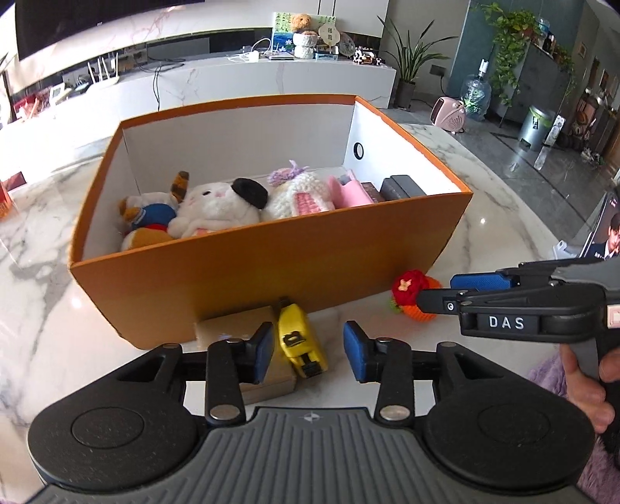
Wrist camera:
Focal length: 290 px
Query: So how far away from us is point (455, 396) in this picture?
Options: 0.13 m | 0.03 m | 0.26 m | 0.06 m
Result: 0.06 m
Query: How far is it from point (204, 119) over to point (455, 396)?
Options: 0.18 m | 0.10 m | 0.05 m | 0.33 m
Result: 0.33 m
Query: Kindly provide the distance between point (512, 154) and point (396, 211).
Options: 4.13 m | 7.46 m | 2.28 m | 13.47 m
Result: 2.28 m
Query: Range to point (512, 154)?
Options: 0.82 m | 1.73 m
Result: 1.73 m
